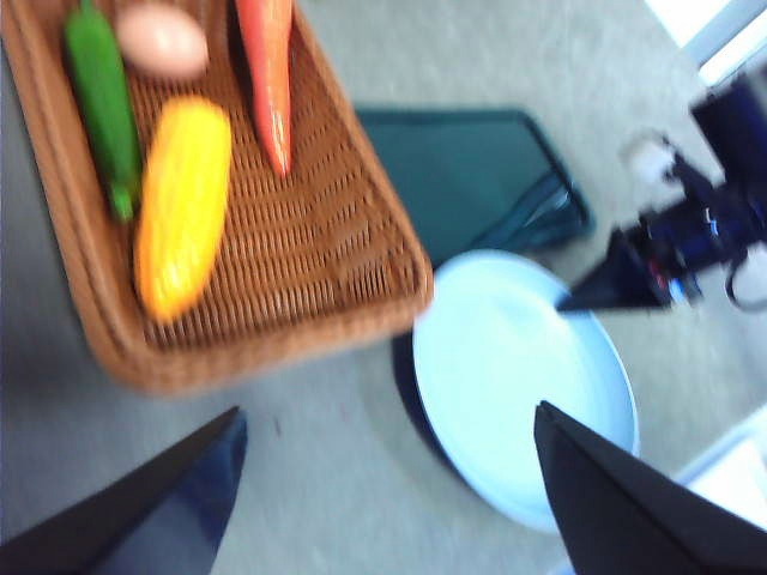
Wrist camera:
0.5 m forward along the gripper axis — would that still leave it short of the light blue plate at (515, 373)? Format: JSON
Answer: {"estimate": false}
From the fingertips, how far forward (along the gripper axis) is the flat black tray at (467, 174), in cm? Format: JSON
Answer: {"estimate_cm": 42}
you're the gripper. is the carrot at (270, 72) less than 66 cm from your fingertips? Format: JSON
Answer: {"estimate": true}
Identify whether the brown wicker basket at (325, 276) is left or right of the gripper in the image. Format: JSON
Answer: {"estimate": "left"}
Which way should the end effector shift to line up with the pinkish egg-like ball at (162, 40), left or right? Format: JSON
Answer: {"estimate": "left"}
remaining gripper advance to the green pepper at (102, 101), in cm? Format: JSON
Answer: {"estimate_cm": 25}
